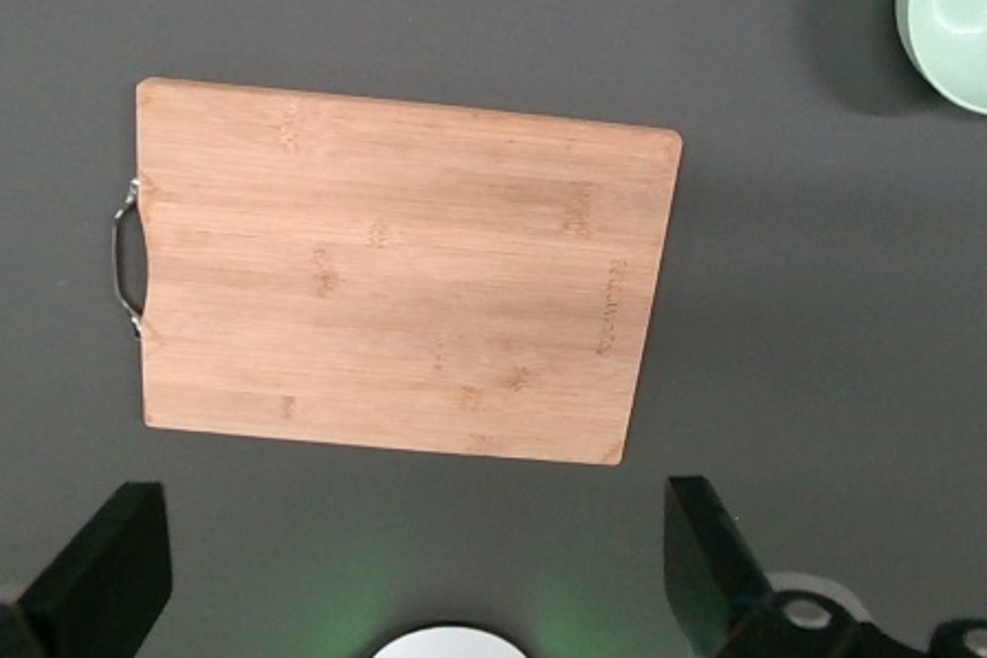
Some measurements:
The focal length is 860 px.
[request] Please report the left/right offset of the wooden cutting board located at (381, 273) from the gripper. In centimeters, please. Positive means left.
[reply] 4.9
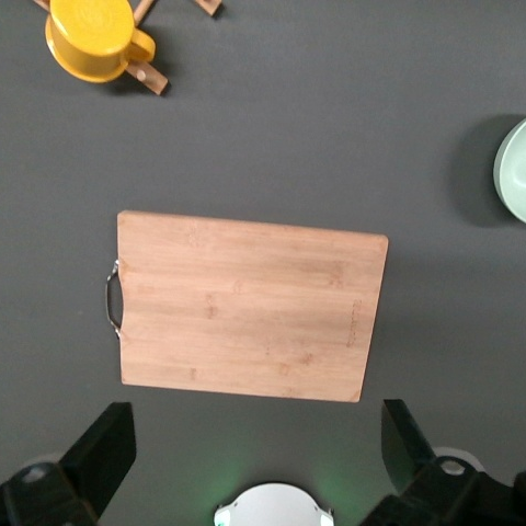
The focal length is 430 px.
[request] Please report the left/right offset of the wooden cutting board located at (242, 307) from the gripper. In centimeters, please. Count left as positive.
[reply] 4.7
